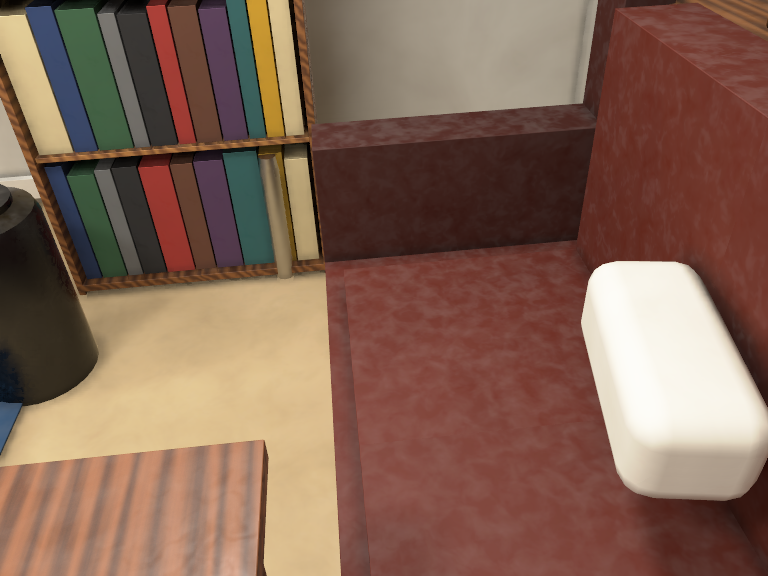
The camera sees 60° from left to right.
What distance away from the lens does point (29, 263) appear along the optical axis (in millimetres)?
1858

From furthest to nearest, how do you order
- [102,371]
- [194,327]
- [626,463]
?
[194,327] → [102,371] → [626,463]

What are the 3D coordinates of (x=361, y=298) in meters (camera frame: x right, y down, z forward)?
(-0.055, 0.026, 1.635)

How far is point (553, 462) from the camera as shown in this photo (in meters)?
1.224

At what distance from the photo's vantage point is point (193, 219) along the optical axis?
239.5cm

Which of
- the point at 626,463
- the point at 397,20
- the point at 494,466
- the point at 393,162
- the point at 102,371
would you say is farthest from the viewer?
the point at 397,20

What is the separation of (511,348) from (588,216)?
429 mm

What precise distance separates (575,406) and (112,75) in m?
1.687

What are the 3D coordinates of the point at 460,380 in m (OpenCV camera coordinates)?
(0.161, 0.195, 1.400)

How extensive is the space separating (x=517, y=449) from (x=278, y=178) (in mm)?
1396

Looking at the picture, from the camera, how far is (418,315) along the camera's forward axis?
1.574 meters

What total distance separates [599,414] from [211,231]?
5.272ft

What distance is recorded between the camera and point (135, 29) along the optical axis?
1.988 meters

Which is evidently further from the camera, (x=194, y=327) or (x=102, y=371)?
(x=194, y=327)

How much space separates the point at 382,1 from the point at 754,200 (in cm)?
208.9

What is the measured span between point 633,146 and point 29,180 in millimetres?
2642

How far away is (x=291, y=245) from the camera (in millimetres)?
2503

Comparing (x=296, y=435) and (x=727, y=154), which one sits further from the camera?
(x=296, y=435)

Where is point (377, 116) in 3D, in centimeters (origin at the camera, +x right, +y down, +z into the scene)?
(-2.9, -77.7, 300.9)

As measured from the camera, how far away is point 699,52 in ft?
3.819

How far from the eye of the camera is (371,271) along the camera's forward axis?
172.3cm

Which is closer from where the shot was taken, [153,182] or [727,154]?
[727,154]

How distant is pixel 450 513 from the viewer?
1148mm
